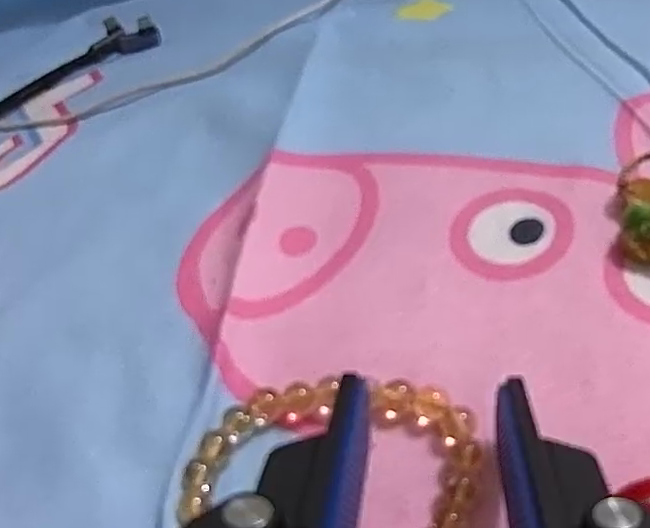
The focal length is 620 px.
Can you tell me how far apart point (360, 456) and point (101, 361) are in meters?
0.095

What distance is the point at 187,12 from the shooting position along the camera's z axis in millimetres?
333

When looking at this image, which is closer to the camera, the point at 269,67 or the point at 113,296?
the point at 113,296

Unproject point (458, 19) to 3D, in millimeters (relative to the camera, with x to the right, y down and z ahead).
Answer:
(57, -110, 256)

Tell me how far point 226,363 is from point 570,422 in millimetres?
85

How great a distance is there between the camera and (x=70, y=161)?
0.253 meters

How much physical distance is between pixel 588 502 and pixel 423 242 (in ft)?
0.327

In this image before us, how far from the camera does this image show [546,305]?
0.144m

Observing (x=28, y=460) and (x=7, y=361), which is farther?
(x=7, y=361)

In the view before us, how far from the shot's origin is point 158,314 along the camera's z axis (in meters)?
0.176

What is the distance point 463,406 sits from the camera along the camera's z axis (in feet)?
0.434

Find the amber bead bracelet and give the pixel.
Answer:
[411,483]

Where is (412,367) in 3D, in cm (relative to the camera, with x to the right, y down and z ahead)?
(2.0, 2.4, 14.3)

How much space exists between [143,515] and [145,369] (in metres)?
0.043

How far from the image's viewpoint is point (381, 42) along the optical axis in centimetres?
25.5

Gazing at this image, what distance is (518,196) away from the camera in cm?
17.2

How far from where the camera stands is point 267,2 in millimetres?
310

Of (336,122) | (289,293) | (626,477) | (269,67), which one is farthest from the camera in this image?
(269,67)
